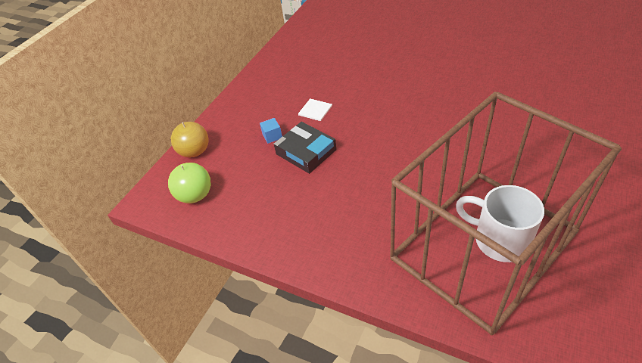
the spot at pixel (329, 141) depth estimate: 82.1 centimeters.
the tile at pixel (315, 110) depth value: 91.9 centimeters.
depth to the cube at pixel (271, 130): 85.5 centimeters.
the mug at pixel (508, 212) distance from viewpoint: 69.1 centimeters.
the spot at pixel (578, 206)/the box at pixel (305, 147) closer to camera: The spot at pixel (578, 206).
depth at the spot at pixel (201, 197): 77.0 centimeters.
